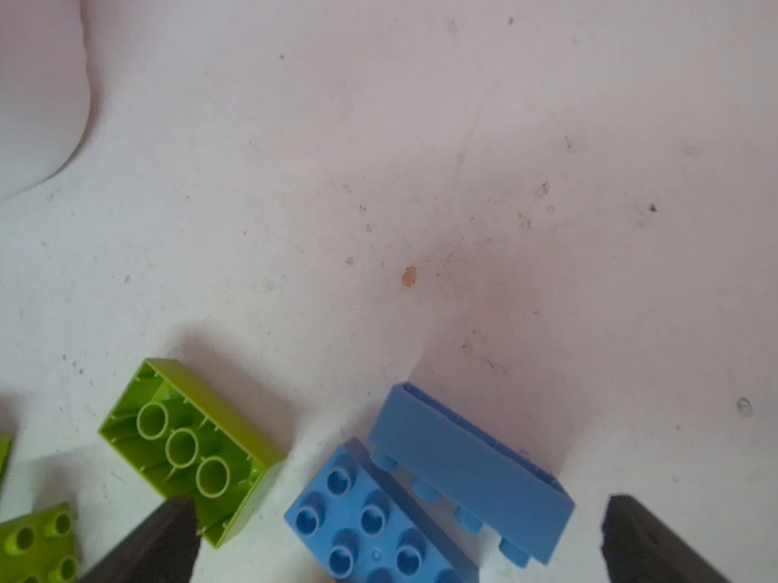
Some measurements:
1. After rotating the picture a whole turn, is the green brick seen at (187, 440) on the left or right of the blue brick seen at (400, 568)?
left
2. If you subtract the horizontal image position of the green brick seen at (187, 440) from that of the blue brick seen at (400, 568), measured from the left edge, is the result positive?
yes
